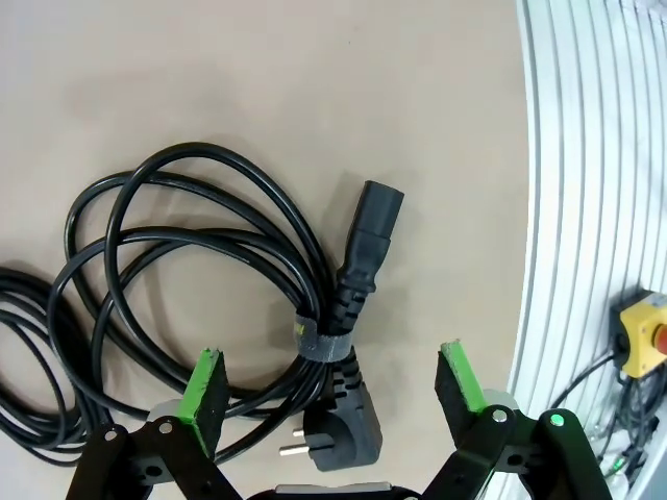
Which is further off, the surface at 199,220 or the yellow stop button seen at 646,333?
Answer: The yellow stop button seen at 646,333 is more distant.
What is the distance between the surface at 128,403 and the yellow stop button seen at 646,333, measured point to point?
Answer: approx 48.2 cm
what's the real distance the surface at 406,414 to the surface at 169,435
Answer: About 13.9 cm, straight-line.
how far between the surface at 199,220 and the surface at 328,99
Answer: My estimate is 7.6 cm.
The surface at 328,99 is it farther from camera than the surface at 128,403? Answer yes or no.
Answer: no
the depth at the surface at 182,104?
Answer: Depth: 14.5 cm.
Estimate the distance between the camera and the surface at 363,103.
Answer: 15.1 cm, roughly.
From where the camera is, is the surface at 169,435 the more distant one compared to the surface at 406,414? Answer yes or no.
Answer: no
